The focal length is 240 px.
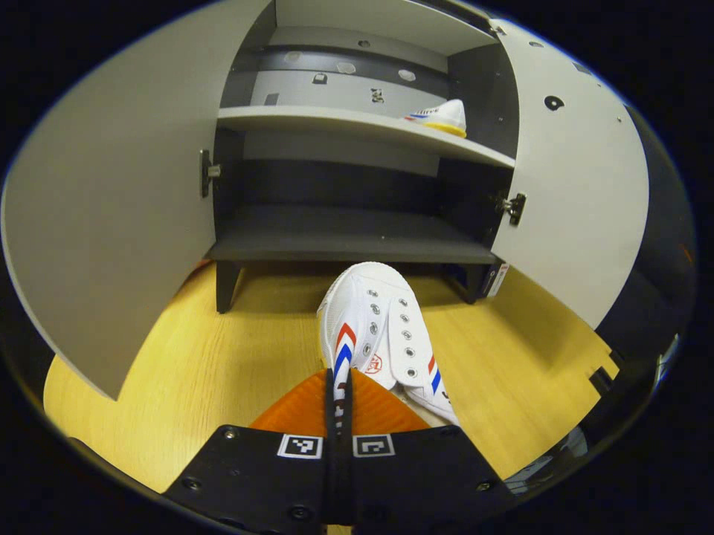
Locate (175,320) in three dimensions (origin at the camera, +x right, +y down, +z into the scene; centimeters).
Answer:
(-27.2, 9.1, 27.2)

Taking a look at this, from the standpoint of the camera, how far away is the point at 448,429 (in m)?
0.065

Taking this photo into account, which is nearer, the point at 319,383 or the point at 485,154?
the point at 319,383

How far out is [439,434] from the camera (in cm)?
6.3

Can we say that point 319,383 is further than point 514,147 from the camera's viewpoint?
No

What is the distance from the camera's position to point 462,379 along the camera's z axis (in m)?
0.265

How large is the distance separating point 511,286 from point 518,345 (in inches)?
10.21

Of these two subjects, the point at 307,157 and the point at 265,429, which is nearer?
the point at 265,429

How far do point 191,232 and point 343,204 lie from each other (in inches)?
15.68

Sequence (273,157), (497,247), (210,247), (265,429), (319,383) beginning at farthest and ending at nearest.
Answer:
1. (273,157)
2. (497,247)
3. (210,247)
4. (319,383)
5. (265,429)

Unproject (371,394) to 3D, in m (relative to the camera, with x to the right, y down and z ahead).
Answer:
(0.009, 0.075, 0.107)

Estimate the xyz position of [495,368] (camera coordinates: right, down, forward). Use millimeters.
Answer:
(213, 170, 284)

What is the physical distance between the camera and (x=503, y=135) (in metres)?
0.313

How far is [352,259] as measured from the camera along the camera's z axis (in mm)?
304

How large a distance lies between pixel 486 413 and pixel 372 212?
18.78 inches

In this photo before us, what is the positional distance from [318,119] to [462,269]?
1.380ft

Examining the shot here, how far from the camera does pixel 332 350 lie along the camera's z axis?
0.150 meters

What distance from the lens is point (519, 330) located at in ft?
1.227

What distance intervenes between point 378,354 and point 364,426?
3.45 inches

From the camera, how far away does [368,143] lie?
0.479 meters

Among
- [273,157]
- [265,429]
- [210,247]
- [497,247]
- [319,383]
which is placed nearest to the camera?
[265,429]

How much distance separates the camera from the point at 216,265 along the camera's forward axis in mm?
276

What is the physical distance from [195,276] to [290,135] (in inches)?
15.15
